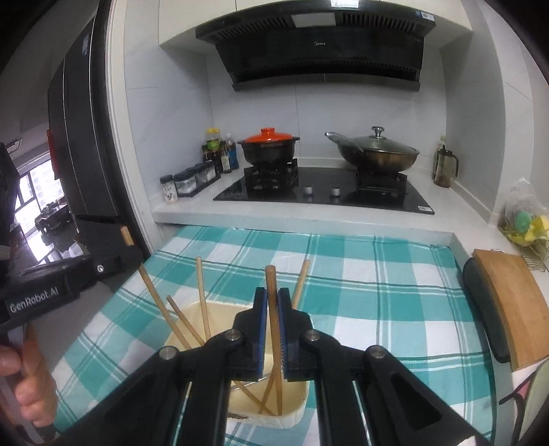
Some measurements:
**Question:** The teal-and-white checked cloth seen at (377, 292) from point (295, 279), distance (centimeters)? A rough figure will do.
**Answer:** 18

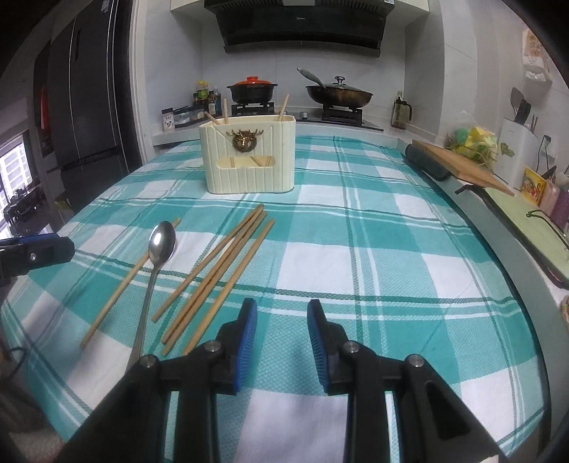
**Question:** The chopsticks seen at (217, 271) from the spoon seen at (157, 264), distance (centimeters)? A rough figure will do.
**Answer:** 8

